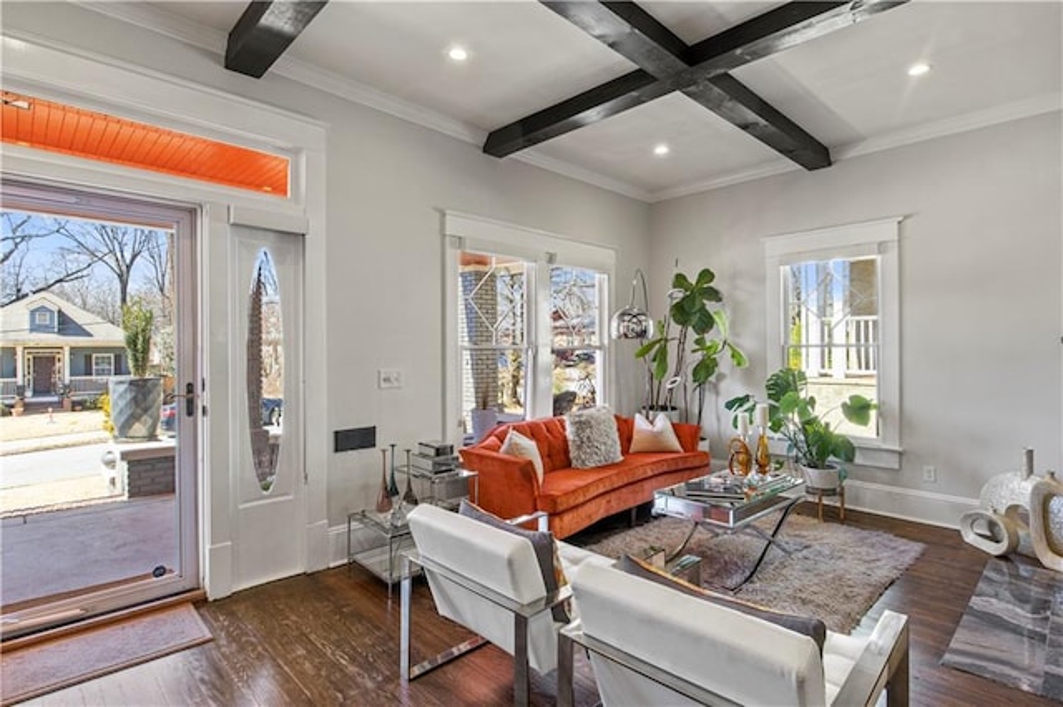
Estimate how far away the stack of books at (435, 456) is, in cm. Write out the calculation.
Edge pixels: (411, 459), (458, 459)
Real span ≈ 31.0 cm
Span in pixels = 458 - 411 = 47 px
Focal length ≈ 550 px
Distance = focal length * real span / span in pixels = 550 * 31.0 / 47 = 362.8 cm
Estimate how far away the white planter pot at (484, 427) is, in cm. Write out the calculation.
Edge pixels: (475, 407), (475, 443)
Real span ≈ 29.0 cm
Span in pixels = 443 - 407 = 36 px
Distance = focal length * real span / span in pixels = 550 * 29.0 / 36 = 443.1 cm
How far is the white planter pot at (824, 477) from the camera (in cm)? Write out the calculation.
Edge pixels: (802, 477), (841, 477)
Real span ≈ 30.9 cm
Span in pixels = 841 - 802 = 39 px
Distance = focal length * real span / span in pixels = 550 * 30.9 / 39 = 435.8 cm
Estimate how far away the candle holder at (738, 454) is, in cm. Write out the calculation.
Edge pixels: (740, 437), (740, 476)
Real span ≈ 26.0 cm
Span in pixels = 476 - 437 = 39 px
Distance = focal length * real span / span in pixels = 550 * 26.0 / 39 = 366.7 cm
